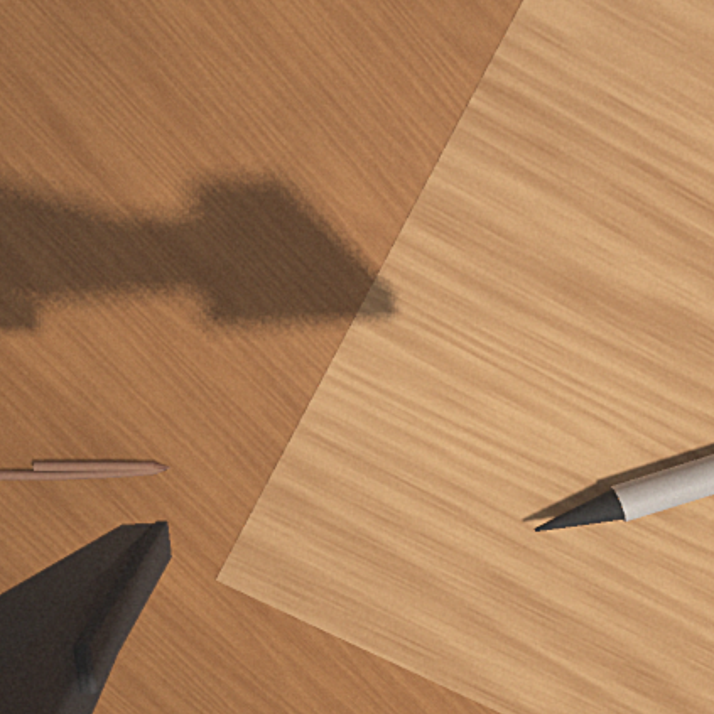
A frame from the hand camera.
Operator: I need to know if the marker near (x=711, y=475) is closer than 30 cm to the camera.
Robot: yes
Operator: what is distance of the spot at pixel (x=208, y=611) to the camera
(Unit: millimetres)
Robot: ~261 mm
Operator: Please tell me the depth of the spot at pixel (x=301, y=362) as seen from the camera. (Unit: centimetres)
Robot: ~23.8 cm
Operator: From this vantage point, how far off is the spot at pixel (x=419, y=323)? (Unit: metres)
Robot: ~0.234 m
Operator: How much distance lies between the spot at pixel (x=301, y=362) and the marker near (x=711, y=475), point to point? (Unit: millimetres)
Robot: ~149 mm
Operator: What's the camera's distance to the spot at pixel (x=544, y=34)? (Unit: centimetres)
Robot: ~21.2 cm
